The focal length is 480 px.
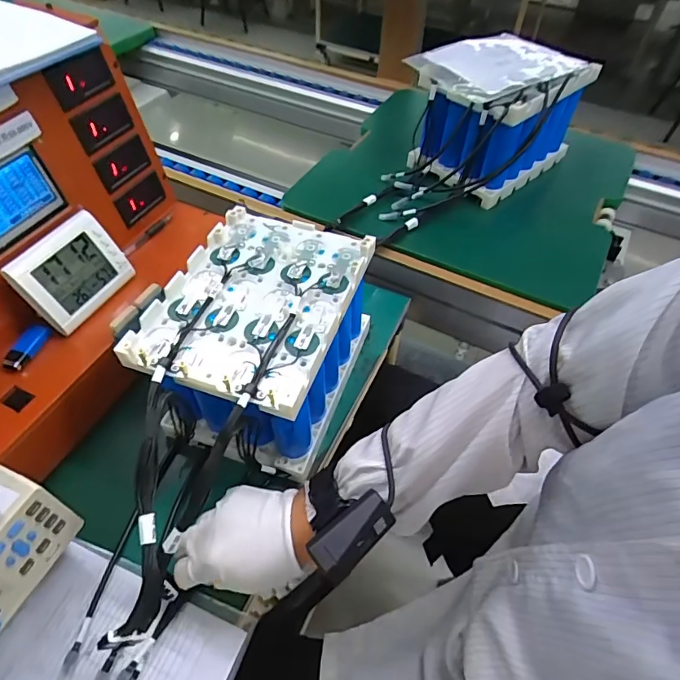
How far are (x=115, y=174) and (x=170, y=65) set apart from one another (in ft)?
2.76

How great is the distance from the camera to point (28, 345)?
513 millimetres

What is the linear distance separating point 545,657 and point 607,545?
10.2 centimetres

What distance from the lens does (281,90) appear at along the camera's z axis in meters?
1.14

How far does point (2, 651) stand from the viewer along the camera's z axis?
415 mm

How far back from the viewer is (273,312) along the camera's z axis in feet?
1.55

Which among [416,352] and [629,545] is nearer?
[629,545]

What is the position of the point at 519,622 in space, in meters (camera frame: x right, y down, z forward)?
(0.139, 0.218, 0.368)

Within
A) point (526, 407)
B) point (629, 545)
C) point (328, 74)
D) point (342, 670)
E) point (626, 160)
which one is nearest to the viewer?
point (629, 545)

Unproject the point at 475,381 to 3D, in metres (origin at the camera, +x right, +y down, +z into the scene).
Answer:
(0.112, 0.035, 0.393)

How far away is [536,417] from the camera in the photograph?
36.2 cm

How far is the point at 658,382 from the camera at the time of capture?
302 mm

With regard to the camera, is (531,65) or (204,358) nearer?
(204,358)

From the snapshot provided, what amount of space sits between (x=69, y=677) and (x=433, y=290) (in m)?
0.60

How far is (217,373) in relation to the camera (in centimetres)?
42.4

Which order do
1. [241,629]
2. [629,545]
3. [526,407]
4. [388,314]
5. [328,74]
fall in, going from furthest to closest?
[328,74]
[388,314]
[241,629]
[526,407]
[629,545]

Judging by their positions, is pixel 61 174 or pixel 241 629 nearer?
pixel 241 629

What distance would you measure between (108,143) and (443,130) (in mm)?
506

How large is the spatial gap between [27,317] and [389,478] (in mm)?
430

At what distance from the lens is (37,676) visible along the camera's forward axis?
410 mm

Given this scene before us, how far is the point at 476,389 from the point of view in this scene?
0.39m

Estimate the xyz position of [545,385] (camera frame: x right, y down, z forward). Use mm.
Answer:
(151, 33, 351)

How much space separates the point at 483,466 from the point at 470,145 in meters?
0.57
